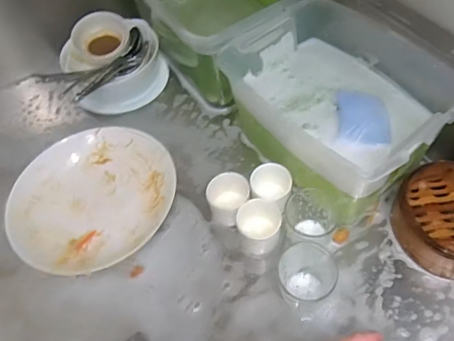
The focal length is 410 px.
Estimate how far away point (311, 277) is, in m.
0.534
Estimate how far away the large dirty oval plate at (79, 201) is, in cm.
67.1
